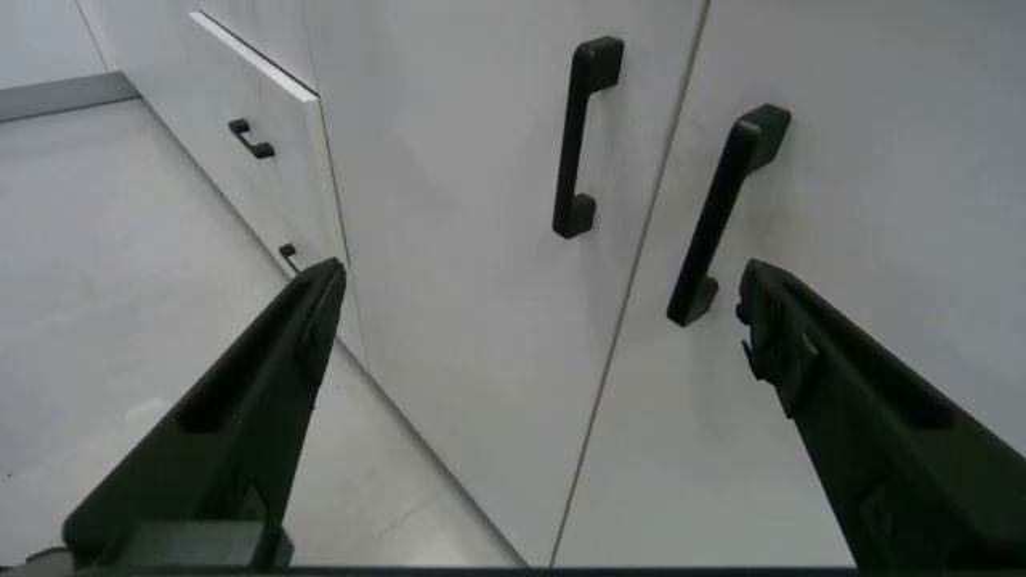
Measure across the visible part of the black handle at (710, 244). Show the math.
True span ≈ 10.0 cm
Edges: (678, 322), (769, 105)
Span in the image = √((769 − 678)² + (322 − 105)²) = 235 px
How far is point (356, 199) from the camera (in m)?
0.561
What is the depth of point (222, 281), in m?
1.046
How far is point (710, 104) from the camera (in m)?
0.208
